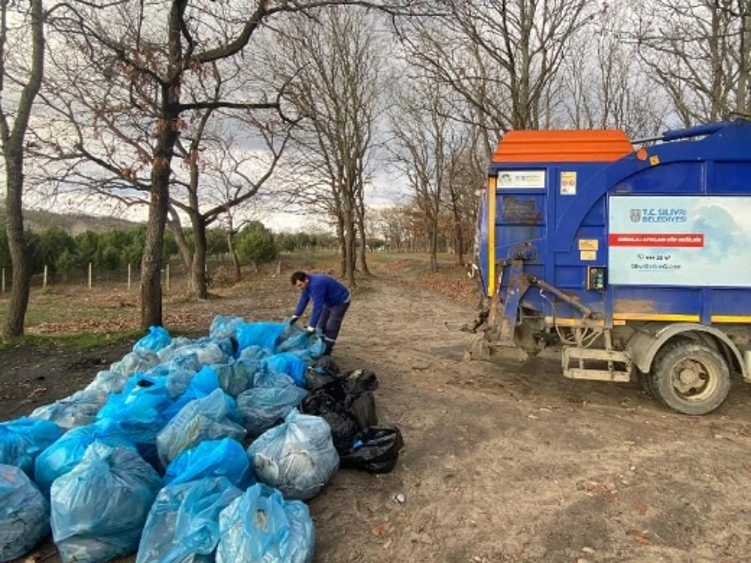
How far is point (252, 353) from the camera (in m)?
5.898
